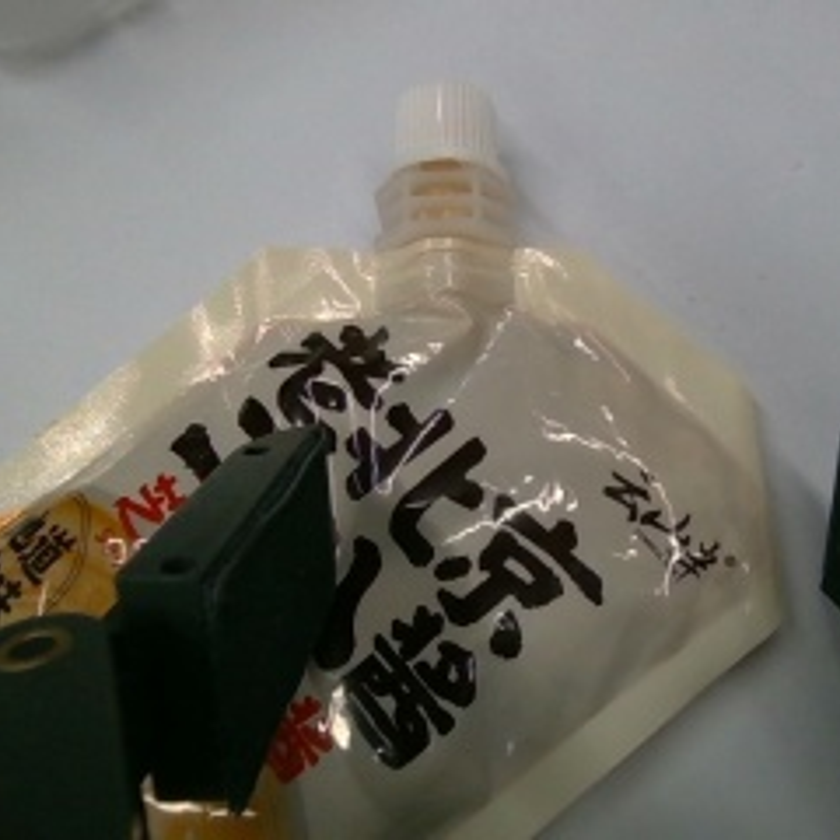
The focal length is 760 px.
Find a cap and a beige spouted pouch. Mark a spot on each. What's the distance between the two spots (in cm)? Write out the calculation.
Cap: pixel (446, 113), depth ≈ 11.8 cm
Beige spouted pouch: pixel (558, 589), depth ≈ 9.3 cm
Offset in the image plane ≈ 7.0 cm
Depth offset = 11.8 − 9.3 = 2.5 cm
Total distance = √(offset in the image plane² + depth offset²) = √(7.0² + 2.5²) = 7.4 cm
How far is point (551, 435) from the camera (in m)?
0.10
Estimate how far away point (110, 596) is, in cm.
9.7
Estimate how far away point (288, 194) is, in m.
0.14
